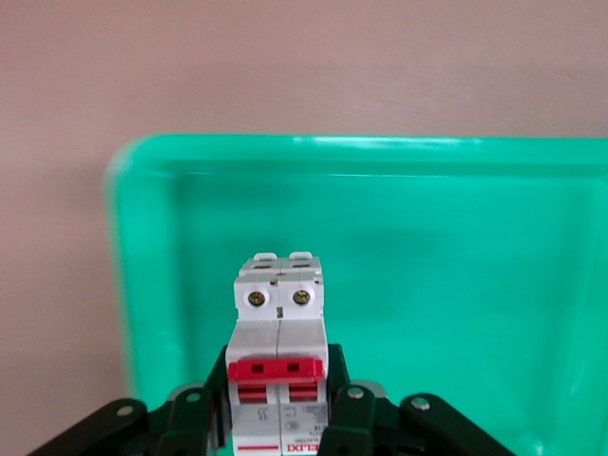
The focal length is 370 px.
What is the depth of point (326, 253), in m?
0.25
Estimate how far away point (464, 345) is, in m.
0.26
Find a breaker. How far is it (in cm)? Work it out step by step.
Position in the image: (279, 366)
Endpoints: (225, 356), (327, 351)
Size in the image = √((327 − 225)² + (356 − 351)²) = 102 px
True size ≈ 3.6 cm
Distance from the camera = focal length × true size / size in the image = 370 × 3.6 / 102 = 13.1 cm
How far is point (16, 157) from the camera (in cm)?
23.7
